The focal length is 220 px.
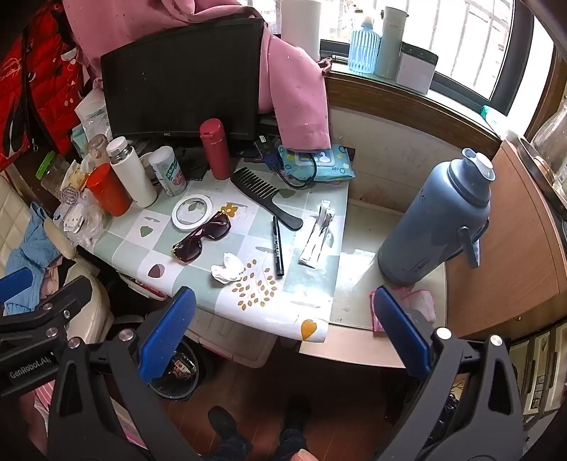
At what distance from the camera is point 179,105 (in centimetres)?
43.6

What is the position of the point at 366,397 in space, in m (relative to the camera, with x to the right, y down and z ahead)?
(0.414, 0.841, 0.805)

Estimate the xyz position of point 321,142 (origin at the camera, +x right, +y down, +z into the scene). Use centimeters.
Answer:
(7.7, -18.0, 42.1)

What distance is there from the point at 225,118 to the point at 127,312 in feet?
3.945

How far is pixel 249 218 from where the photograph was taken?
0.479m

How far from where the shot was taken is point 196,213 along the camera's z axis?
0.490 metres

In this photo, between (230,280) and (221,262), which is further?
(221,262)

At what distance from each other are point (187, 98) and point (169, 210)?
28.1 centimetres

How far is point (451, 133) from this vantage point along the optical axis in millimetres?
398

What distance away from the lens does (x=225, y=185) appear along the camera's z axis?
538 mm

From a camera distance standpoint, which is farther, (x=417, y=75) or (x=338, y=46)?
(x=338, y=46)

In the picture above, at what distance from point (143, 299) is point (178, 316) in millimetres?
1281

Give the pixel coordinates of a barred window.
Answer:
(461, 38)

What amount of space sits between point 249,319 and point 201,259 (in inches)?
6.26

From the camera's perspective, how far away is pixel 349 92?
0.421 meters

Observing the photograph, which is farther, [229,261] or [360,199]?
[360,199]

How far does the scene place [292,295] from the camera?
383 millimetres

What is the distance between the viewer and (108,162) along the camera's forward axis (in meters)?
0.436
